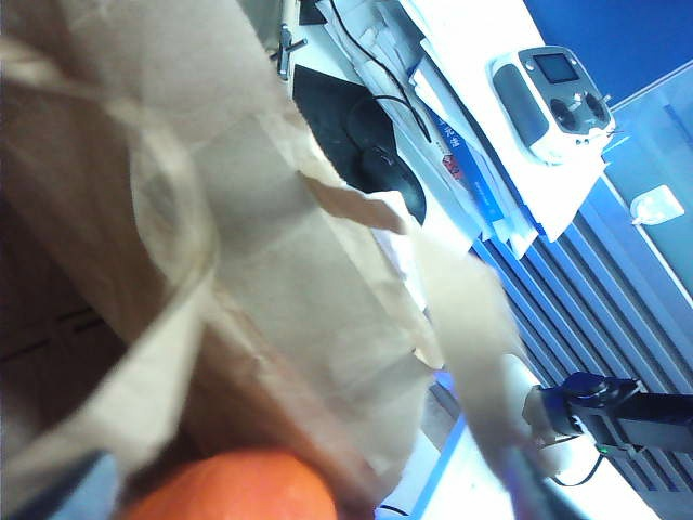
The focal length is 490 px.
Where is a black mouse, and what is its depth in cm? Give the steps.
Pixel: (386, 172)
Edges: (360, 161), (424, 197)
Apparent size = √((424 - 360)² + (197 - 161)²) = 73 px
Physical size ≈ 9.0 cm
Depth = focal length × physical size / apparent size = 490 × 9.0 / 73 = 60.4 cm
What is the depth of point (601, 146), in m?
0.648
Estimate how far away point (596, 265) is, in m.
0.932
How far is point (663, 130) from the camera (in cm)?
77.1
